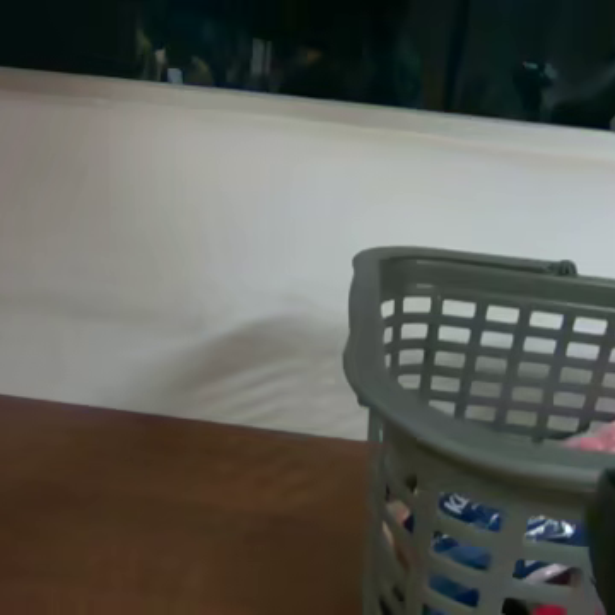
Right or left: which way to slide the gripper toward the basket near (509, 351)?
Right
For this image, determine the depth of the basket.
Approximately 46.5 cm
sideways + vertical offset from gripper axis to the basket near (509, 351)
Right by 16.9 cm, down by 16.5 cm
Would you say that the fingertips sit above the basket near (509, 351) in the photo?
No
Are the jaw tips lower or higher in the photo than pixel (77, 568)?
Higher
